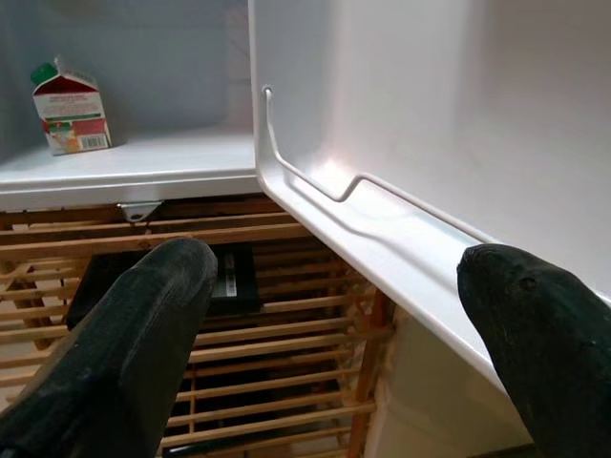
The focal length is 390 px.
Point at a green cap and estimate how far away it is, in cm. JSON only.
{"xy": [45, 72], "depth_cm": 43.9}
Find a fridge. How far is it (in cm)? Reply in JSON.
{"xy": [421, 131], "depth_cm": 23.5}
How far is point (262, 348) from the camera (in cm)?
51.3
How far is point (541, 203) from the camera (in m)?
0.18
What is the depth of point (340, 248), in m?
0.24
